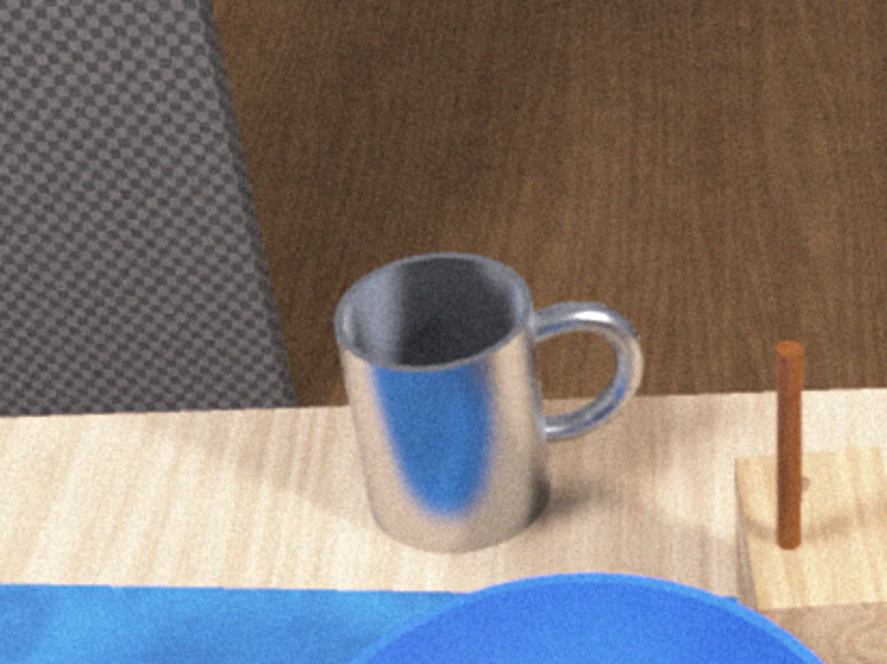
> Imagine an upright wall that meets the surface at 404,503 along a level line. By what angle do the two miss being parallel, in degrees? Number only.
0
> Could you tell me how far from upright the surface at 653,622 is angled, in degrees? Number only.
15
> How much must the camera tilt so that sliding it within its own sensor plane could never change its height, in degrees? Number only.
53
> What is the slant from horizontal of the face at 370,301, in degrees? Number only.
90
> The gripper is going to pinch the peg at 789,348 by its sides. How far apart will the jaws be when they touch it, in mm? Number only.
7
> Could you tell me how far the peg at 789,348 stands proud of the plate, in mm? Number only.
70
